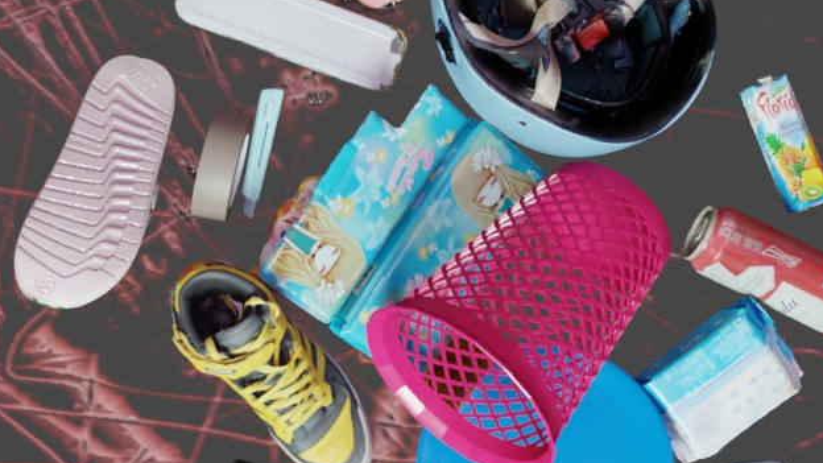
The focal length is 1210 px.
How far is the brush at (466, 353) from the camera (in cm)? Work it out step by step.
Edge pixels: (469, 316), (470, 423)
Real size parallel to the image plane ≈ 9.6 cm
Size in pixels = √((470 - 469)² + (423 - 316)²) = 107 px
Distance = focal length · real size / size in pixels = 1210 · 9.6 / 107 = 108.6 cm
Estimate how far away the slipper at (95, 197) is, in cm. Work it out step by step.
Edge pixels: (164, 66), (47, 306)
Real size parallel to the image plane ≈ 23.2 cm
Size in pixels = √((164 - 47)² + (306 - 66)²) = 267 px
Distance = focal length · real size / size in pixels = 1210 · 23.2 / 267 = 105.1 cm
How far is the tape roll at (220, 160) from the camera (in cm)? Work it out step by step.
Edge pixels: (233, 112), (208, 220)
Real size parallel to the image plane ≈ 9.5 cm
Size in pixels = √((233 - 208)² + (220 - 112)²) = 111 px
Distance = focal length · real size / size in pixels = 1210 · 9.5 / 111 = 103.6 cm
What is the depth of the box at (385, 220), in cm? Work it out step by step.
Edge pixels: (480, 120), (309, 313)
Real size parallel to the image plane ≈ 22.4 cm
Size in pixels = √((480 - 309)² + (313 - 120)²) = 258 px
Distance = focal length · real size / size in pixels = 1210 · 22.4 / 258 = 105.1 cm
